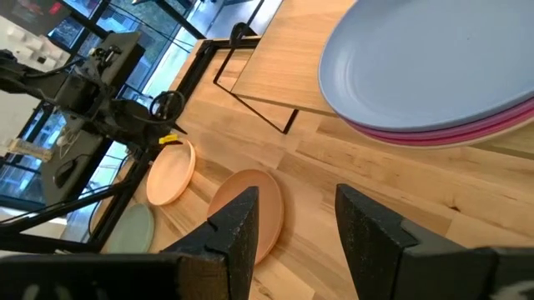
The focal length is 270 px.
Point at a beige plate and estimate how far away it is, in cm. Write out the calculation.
Pixel: (173, 167)
Opposite edges: (154, 203), (188, 141)
Apparent span = √((188 − 154)² + (203 − 141)²) = 71 px
Real span ≈ 18.4 cm
Depth = focal length × real span / apparent span = 270 × 18.4 / 71 = 70.0 cm
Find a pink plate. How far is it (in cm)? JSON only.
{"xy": [511, 113], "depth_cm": 14.8}
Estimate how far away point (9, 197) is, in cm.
292.4
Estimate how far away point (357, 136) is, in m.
0.439
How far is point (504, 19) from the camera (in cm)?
19.9
